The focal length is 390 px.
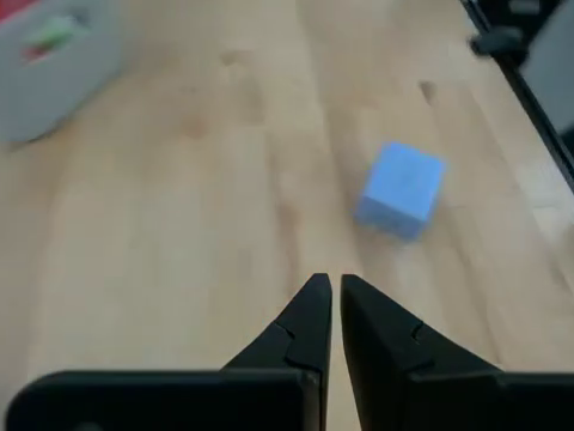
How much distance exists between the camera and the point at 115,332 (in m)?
0.219

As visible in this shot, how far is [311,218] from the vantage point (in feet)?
0.886

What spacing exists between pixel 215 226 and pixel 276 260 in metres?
0.047

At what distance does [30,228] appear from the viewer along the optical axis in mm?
249

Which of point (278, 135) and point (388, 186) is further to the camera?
point (278, 135)

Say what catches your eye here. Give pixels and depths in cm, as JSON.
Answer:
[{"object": "block", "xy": [402, 188], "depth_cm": 25.5}]

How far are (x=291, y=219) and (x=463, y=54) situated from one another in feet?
0.901

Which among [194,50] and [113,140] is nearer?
[113,140]

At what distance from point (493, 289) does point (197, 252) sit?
19.6cm

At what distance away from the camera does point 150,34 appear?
0.366 meters

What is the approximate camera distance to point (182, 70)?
34.1cm

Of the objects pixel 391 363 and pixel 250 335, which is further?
pixel 250 335

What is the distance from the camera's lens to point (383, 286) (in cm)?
24.6

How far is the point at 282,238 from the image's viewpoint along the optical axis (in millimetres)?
260

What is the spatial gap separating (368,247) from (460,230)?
0.072 metres

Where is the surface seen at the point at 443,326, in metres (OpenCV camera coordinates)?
(0.097, 0.069, 0.236)

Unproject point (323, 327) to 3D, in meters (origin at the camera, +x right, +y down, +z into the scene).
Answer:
(0.007, 0.021, 0.074)

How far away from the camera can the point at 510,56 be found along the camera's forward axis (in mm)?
397
